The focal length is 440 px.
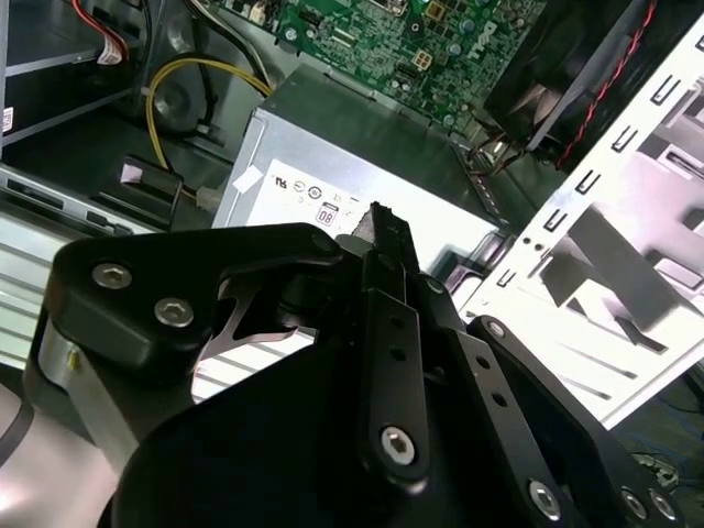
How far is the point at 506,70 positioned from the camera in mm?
265

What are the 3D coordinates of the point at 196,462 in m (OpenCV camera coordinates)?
(-0.021, 0.027, 0.058)

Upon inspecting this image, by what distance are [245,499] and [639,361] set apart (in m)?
0.542

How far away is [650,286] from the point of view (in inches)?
11.29

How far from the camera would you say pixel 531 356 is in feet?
0.374

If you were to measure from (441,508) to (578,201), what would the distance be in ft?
0.566

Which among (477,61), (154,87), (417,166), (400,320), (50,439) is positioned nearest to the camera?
(400,320)

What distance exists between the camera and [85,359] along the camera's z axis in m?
0.073

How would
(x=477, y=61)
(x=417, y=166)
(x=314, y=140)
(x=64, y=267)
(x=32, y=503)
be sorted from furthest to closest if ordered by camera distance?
(x=32, y=503), (x=477, y=61), (x=417, y=166), (x=314, y=140), (x=64, y=267)

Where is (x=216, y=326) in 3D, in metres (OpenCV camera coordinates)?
(-0.030, 0.015, 0.098)

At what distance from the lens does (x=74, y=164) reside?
0.246 meters

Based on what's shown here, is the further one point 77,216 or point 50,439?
point 50,439

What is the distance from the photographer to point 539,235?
20.9 cm

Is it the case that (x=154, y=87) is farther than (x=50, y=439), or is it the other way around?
(x=50, y=439)

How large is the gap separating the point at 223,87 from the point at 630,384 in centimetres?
53.0

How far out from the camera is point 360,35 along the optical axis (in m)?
0.305

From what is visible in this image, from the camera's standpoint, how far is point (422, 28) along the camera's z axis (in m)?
0.300

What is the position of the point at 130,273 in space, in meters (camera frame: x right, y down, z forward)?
(-0.040, 0.002, 0.080)

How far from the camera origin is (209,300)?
0.083 meters

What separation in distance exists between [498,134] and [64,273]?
0.898 ft

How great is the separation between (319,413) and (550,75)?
21.0cm

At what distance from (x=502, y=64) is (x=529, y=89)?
90mm
